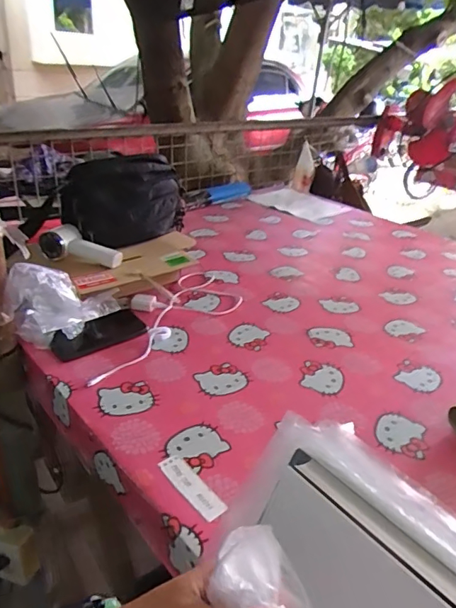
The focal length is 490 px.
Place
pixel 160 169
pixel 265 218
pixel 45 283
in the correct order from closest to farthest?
1. pixel 45 283
2. pixel 160 169
3. pixel 265 218

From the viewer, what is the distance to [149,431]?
26.35 inches

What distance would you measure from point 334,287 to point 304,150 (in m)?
0.970

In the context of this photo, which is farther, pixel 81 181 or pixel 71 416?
pixel 81 181

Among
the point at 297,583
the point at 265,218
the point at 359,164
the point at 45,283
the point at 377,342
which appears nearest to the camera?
the point at 297,583

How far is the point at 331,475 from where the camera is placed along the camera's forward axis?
411 mm

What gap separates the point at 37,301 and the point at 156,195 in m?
0.355

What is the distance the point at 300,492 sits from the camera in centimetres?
43.9

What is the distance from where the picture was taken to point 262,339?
89.5 centimetres

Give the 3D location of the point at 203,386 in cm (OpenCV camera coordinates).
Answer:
(-3.9, 13.0, 76.8)

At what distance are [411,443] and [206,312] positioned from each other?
0.452 m

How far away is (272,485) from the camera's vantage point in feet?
1.475

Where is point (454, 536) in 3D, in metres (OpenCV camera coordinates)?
(0.168, 0.172, 0.361)

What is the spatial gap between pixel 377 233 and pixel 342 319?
1.980 ft

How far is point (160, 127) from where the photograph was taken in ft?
5.033

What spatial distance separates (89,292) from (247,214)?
81.5cm

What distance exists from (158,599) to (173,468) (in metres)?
0.337

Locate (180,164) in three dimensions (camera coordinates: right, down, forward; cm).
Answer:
(-15.8, -46.7, 163.2)

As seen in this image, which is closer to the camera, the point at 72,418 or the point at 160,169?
the point at 72,418

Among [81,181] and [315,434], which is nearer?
[315,434]

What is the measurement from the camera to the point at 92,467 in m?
0.699

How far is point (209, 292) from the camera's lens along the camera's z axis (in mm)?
1040

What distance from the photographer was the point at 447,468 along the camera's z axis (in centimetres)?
64.1
